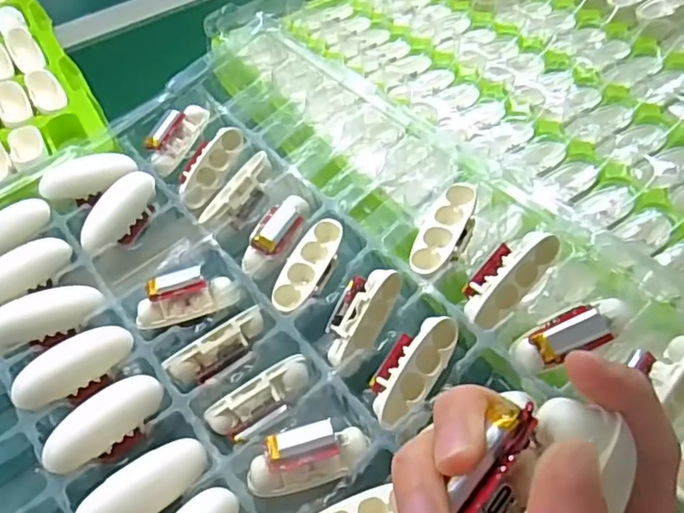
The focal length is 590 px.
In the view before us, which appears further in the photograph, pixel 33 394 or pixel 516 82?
pixel 516 82

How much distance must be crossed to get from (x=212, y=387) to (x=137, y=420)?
0.143 feet

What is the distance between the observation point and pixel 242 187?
1.301 ft

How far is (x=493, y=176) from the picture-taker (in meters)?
0.431

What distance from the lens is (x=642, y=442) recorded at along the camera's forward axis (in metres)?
0.151

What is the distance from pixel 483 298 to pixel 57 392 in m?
0.240

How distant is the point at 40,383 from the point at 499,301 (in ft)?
0.834

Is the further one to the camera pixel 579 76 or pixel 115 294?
pixel 579 76

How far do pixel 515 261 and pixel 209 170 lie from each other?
0.232 metres

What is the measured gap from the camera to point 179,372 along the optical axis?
1.084ft

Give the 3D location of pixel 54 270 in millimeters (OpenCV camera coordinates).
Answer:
(-191, 10, 385)

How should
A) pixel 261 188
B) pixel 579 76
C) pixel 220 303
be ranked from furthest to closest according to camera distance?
pixel 579 76 → pixel 261 188 → pixel 220 303

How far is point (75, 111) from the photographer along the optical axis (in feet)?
1.652

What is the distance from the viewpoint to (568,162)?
43.9 cm

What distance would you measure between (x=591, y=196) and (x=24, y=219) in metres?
0.391

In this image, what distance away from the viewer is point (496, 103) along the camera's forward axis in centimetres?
48.8

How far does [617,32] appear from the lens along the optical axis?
542 millimetres

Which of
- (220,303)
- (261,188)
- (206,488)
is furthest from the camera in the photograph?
(261,188)

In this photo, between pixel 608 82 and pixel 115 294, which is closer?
pixel 115 294

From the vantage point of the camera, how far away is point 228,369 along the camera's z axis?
33.5 centimetres

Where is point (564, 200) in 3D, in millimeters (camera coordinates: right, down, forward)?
(155, -39, 416)

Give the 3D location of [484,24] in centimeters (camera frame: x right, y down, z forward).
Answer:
(13.4, -21.9, 56.0)

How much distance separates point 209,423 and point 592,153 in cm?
33.0
